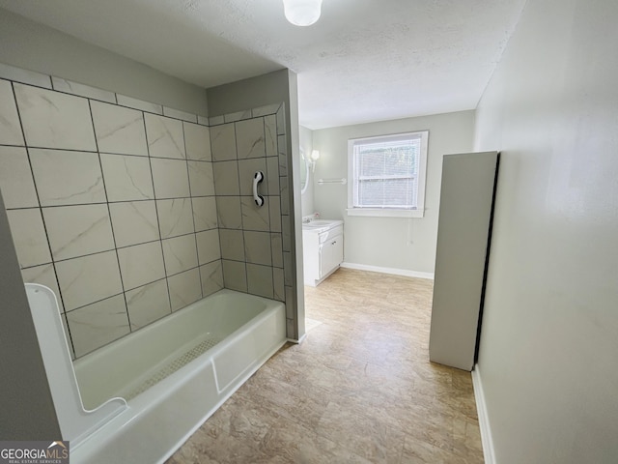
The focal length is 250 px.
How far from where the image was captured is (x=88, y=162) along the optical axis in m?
1.47

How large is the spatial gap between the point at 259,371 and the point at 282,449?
606 millimetres

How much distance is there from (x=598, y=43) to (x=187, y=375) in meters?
2.00

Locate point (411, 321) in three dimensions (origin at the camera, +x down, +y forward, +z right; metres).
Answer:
(0.89, 2.49, 1.02)

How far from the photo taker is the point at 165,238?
1.93 m

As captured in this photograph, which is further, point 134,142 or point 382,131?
point 382,131

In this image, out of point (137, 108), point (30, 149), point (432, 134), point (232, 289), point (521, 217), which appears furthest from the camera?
point (432, 134)

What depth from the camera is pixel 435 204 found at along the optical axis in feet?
10.9

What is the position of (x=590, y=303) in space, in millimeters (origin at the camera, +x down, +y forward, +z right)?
(161, 568, 639)

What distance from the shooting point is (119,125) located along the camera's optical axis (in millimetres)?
1605

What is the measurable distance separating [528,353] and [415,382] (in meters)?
1.04

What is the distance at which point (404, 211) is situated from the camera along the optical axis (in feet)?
11.5

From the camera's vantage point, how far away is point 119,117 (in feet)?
5.25

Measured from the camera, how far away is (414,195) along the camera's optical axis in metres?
3.43

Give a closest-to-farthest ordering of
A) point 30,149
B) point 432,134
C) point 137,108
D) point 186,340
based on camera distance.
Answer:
point 30,149
point 137,108
point 186,340
point 432,134

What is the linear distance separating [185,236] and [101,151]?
0.80m

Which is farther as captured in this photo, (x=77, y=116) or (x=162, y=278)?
(x=162, y=278)

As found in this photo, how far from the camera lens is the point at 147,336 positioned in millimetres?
1798

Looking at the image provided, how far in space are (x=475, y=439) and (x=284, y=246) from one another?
64.6 inches

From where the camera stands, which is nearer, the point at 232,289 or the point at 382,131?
the point at 232,289

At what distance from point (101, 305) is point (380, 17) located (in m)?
2.32

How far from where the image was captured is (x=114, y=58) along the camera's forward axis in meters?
1.56

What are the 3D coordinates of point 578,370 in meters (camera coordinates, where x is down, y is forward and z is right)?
(0.32, 0.59, 0.63)
